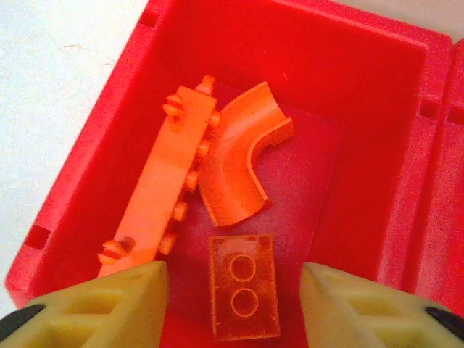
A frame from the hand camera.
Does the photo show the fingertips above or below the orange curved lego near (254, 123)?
The fingertips appear below the orange curved lego near (254, 123) in the photo.
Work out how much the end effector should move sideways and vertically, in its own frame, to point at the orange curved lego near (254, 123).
The in-plane displacement from the gripper axis to the orange curved lego near (254, 123) amounts to 10 millimeters to the right and 27 millimeters up.
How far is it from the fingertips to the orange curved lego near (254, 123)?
The fingertips are 86 millimeters from the orange curved lego near (254, 123).
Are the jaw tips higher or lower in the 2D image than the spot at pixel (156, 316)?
The jaw tips are higher in the 2D image.
